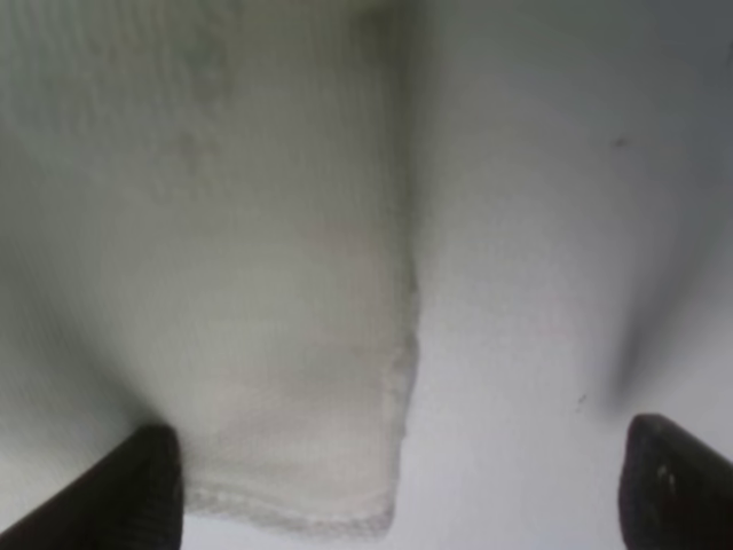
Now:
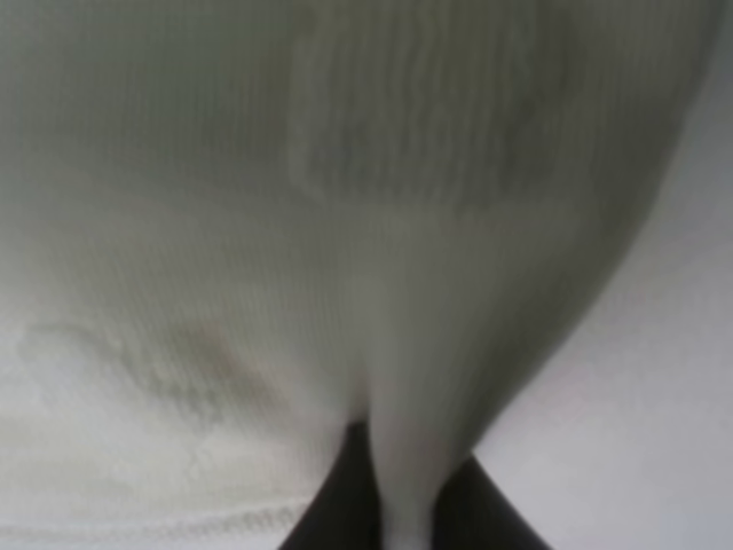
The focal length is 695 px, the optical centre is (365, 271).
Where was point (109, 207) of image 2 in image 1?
out of view
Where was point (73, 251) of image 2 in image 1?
out of view
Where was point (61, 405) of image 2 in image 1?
out of view
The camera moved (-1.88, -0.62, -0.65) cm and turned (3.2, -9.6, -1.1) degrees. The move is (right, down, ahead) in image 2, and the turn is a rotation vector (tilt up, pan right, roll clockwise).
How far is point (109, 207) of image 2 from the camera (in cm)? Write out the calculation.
Match in image 1: out of view, so can't triangulate
Depth by eye ≈ 9.6 cm
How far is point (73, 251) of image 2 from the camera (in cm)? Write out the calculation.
Match in image 1: out of view, so can't triangulate
Depth by eye ≈ 10.0 cm
